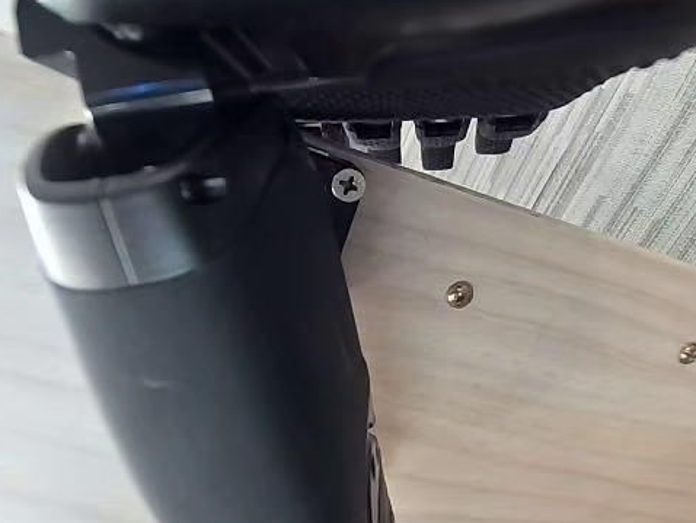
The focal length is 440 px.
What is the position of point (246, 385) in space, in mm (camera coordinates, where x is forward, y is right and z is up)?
(55, -12, -15)

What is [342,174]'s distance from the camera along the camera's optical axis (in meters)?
0.112

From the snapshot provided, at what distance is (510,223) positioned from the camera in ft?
0.420

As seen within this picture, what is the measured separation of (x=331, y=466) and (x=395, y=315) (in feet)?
0.230

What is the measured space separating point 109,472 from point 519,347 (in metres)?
0.133

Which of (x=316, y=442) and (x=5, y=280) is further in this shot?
(x=5, y=280)

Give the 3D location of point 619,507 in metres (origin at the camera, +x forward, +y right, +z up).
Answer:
(0.176, 0.111, -0.100)

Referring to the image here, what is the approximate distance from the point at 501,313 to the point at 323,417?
0.093 meters

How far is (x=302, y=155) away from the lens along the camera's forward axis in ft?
0.222

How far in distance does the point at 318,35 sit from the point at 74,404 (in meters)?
0.128

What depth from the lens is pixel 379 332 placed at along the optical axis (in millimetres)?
130

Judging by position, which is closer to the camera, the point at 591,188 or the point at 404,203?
the point at 404,203

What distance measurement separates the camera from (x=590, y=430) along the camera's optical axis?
161mm

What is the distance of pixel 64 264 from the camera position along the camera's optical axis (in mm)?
50

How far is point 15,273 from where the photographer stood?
0.342 feet

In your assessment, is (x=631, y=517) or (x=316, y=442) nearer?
(x=316, y=442)

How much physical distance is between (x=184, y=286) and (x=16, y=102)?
7.1 cm

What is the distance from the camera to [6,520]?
14.2cm

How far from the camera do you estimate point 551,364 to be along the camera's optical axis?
0.489 ft

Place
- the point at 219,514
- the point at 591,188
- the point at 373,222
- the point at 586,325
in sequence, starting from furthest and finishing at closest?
the point at 591,188, the point at 586,325, the point at 373,222, the point at 219,514

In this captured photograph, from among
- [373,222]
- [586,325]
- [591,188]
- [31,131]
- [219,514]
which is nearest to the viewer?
[219,514]

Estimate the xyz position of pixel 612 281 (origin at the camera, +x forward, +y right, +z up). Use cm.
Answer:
(13.9, 8.7, -0.7)

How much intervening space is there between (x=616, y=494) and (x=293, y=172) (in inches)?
7.53
